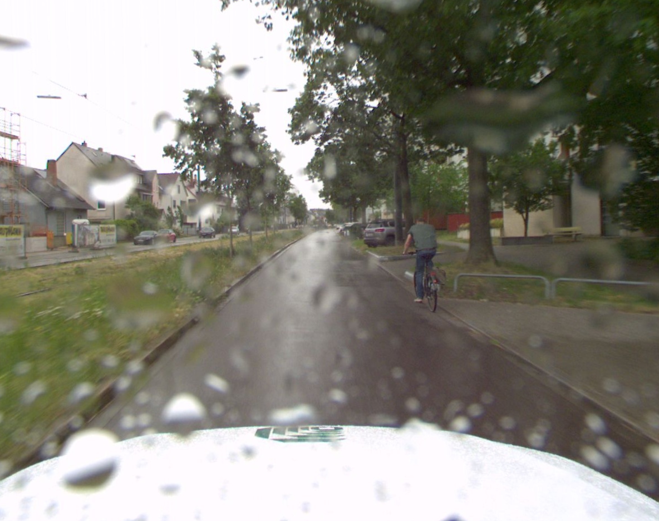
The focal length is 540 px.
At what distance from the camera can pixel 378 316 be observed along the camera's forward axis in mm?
9263

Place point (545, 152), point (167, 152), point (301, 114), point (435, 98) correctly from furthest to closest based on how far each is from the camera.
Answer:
point (545, 152), point (301, 114), point (167, 152), point (435, 98)

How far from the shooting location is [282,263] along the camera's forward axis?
806 inches

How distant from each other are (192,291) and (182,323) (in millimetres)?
2056

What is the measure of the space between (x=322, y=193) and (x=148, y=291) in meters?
65.5

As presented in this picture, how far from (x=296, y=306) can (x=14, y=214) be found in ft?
120

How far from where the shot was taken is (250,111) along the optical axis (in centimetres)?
1831

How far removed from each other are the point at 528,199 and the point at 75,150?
54.0m

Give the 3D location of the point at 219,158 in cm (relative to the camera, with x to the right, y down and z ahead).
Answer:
(-393, -353, 1846)

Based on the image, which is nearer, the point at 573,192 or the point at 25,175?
the point at 573,192

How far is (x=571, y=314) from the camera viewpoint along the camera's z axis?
894 centimetres

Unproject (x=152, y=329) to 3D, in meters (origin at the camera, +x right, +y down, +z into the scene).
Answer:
(-2.25, 0.85, 6.73)

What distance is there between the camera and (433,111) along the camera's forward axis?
13.9 meters

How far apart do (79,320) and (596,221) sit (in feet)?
98.0

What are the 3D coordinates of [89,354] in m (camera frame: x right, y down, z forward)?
(-2.32, 0.88, 5.10)

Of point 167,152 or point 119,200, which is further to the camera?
point 119,200

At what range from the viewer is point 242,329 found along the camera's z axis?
7831mm

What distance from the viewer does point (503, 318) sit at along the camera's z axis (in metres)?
8.83

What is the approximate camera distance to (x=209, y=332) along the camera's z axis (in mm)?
7603

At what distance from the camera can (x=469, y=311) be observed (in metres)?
9.62

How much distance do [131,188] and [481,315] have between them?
67279 mm

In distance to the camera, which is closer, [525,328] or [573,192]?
[525,328]

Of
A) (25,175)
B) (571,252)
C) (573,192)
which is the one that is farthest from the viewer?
(25,175)
